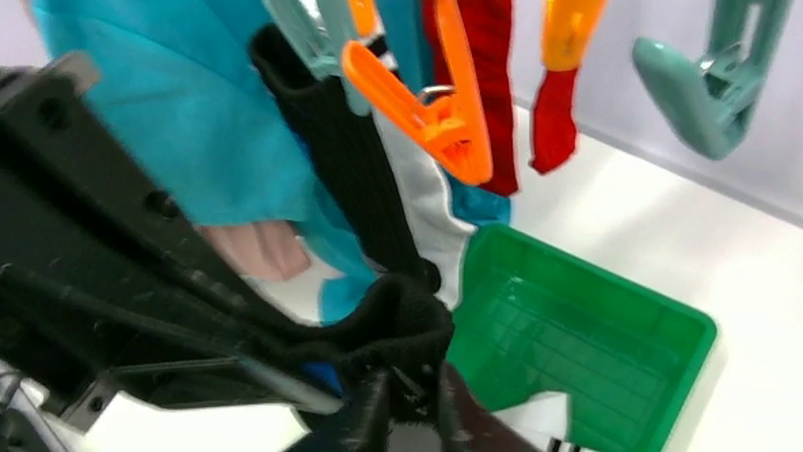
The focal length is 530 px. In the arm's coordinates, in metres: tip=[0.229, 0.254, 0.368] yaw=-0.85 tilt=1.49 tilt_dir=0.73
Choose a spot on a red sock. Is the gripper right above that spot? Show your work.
Red sock: at (484, 10)
Going straight down, the gripper lands at: (411, 376)
Gap right in the picture: about 0.042 m
Gap up in the picture: about 0.281 m
Picture right, in the arm's axes = (cos(yaw), sin(yaw)) = (cos(-0.85), sin(-0.85)) = (0.660, -0.751)
Picture up, in the arm's axes = (-sin(yaw), cos(yaw)) = (0.751, 0.660)
Move = gap right * picture right + gap up * picture up = 0.042 * (0.660, -0.751) + 0.281 * (0.751, 0.660) = (0.239, 0.154) m
New position = tip + move = (0.229, 0.254) + (0.239, 0.154) = (0.468, 0.408) m
Length of the move = sqrt(0.239^2 + 0.154^2) = 0.284 m
Lined up (within 0.02 m)? 0.284 >= 0.02, so no
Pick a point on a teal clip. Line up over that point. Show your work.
Teal clip: at (341, 26)
Going straight down, the gripper lands at: (411, 376)
Gap right in the picture: about -0.024 m
Gap up in the picture: about 0.133 m
Picture right, in the arm's axes = (cos(yaw), sin(yaw)) = (cos(-0.85), sin(-0.85)) = (0.660, -0.751)
Picture up, in the arm's axes = (-sin(yaw), cos(yaw)) = (0.751, 0.660)
Move = gap right * picture right + gap up * picture up = -0.024 * (0.660, -0.751) + 0.133 * (0.751, 0.660) = (0.084, 0.106) m
New position = tip + move = (0.229, 0.254) + (0.084, 0.106) = (0.313, 0.360) m
Length of the move = sqrt(0.084^2 + 0.106^2) = 0.135 m
Already lined up (within 0.02 m)? 0.135 >= 0.02, so no
